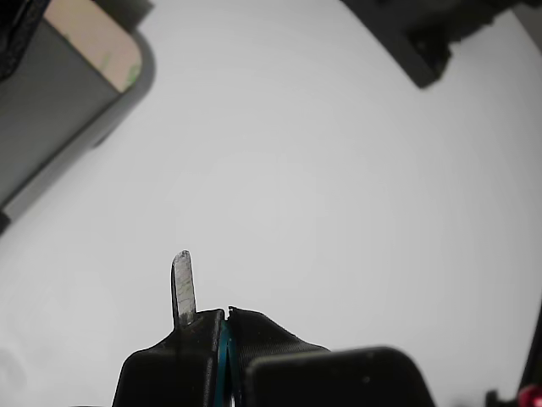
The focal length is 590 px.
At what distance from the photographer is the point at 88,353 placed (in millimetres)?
260

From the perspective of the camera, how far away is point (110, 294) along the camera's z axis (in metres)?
0.28

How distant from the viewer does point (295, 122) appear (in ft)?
1.33

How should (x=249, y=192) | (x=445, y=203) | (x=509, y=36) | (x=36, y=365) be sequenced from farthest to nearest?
(x=509, y=36), (x=445, y=203), (x=249, y=192), (x=36, y=365)

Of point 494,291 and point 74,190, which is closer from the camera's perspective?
point 74,190

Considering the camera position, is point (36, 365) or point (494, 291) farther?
point (494, 291)

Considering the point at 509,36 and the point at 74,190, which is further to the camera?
the point at 509,36

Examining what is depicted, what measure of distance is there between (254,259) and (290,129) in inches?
4.04

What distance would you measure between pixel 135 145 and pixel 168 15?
4.11 inches

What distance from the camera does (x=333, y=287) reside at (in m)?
0.38

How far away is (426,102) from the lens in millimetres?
526

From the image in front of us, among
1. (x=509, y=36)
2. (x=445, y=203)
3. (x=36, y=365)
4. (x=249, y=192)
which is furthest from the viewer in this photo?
(x=509, y=36)

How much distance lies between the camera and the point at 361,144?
0.44 meters

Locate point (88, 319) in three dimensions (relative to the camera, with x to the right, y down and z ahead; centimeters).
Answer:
(-9.4, 5.0, 26.7)

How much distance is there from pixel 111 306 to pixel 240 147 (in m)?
0.14

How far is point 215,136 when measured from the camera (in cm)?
35.5

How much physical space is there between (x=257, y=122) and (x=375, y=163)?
4.39 inches

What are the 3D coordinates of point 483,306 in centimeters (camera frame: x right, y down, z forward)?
(18.2, 8.0, 49.3)

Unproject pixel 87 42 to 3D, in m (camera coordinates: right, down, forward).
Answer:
(-0.094, -0.084, 0.257)

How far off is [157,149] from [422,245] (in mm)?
233

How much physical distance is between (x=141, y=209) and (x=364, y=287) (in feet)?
0.56

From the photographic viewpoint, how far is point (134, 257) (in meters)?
0.29

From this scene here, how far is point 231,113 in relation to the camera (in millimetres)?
369
